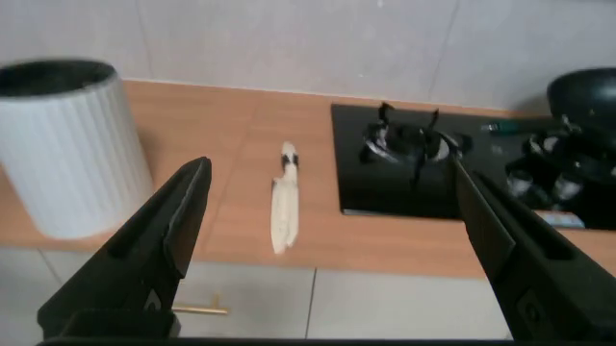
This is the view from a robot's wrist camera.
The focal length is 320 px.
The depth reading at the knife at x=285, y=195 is 51.4 centimetres.
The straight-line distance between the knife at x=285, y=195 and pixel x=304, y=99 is 43.1 centimetres.
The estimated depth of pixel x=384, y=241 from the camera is 47.4 centimetres.
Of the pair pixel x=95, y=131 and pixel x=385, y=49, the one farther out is pixel x=385, y=49.
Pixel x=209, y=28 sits 80.7 centimetres from the camera.
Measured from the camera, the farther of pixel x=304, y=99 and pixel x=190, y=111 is pixel x=304, y=99.
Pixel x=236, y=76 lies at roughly 88.5 centimetres from the camera.
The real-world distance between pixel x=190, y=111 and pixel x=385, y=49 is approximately 53.4 centimetres.
